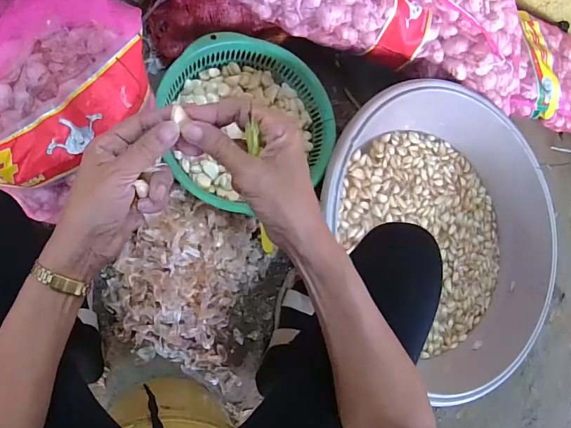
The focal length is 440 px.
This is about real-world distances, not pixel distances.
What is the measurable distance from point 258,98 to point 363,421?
60.8 centimetres

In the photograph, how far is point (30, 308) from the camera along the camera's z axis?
0.269 metres

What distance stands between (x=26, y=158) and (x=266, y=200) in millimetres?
334

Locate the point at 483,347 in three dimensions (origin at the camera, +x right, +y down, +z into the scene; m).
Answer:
(0.468, 0.272, 0.878)

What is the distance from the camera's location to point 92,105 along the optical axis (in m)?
0.482

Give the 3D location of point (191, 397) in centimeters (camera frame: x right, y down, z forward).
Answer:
(-15.6, 32.7, 71.1)

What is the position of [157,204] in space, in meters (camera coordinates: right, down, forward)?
(-0.098, -0.008, 0.325)

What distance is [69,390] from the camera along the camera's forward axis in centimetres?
38.9

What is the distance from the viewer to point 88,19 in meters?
0.494

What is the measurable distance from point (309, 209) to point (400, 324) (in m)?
0.177

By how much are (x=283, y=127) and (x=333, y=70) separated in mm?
667

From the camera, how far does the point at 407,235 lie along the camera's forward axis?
0.445m

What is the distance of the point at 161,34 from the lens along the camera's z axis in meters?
0.759

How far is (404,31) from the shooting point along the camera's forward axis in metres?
0.738

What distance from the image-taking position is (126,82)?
19.63 inches

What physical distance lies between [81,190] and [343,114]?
67.0 centimetres

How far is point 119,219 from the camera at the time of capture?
30.2cm
